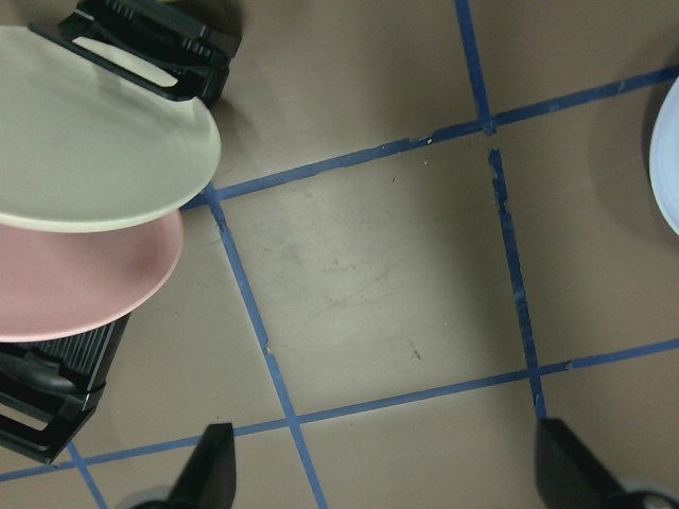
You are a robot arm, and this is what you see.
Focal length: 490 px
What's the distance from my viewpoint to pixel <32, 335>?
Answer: Close to 28.8 centimetres.
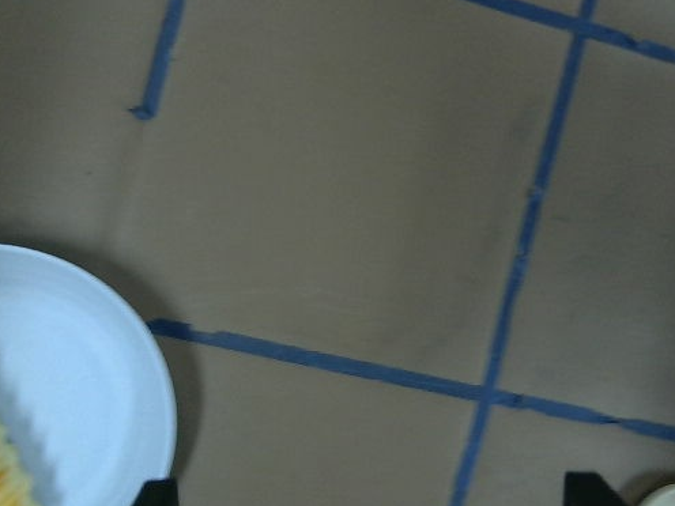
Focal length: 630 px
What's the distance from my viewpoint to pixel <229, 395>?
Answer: Close to 37.9 centimetres.
